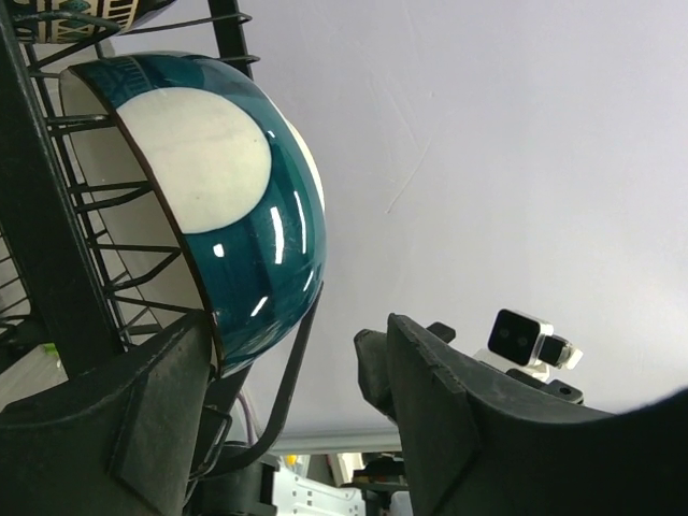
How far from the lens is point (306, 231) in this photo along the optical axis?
137 millimetres

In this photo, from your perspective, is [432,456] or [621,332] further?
[621,332]

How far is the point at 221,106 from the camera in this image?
4.92 inches

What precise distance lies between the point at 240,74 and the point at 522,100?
0.536 meters

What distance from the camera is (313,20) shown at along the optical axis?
22.19 inches

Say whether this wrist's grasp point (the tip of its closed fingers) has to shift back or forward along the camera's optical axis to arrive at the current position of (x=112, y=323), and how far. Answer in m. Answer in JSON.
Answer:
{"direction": "back", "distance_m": 0.028}

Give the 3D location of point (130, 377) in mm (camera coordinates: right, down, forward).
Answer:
(-40, 22, 83)

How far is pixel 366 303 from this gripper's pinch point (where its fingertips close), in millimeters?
588

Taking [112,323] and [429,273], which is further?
[429,273]

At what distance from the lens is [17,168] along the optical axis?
10.2 cm

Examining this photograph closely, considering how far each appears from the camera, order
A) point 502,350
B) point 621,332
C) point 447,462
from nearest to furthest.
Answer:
1. point 447,462
2. point 502,350
3. point 621,332

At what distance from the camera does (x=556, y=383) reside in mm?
370

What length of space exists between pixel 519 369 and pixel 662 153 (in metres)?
0.398

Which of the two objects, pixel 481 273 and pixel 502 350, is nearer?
pixel 502 350

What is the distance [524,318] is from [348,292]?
1.145 ft

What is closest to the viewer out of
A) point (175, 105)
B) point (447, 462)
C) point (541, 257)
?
point (447, 462)

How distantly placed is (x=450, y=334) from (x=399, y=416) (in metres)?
0.319

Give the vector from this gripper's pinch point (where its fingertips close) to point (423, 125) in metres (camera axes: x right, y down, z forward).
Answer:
(0.116, -0.191, 0.465)

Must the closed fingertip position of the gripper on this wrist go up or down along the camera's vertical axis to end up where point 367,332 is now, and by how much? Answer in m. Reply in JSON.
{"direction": "down", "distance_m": 0.037}

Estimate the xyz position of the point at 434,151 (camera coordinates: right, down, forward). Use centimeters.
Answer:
(11.9, -14.1, 62.7)

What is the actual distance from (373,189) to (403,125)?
0.094 meters

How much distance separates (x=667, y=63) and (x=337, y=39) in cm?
38.8

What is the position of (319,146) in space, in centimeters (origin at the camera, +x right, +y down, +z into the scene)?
(-3.4, -15.1, 63.0)

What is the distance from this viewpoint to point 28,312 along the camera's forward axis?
14.85 inches

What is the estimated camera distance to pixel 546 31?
22.16 inches

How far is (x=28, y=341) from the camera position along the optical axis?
308 mm

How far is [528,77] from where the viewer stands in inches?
23.02
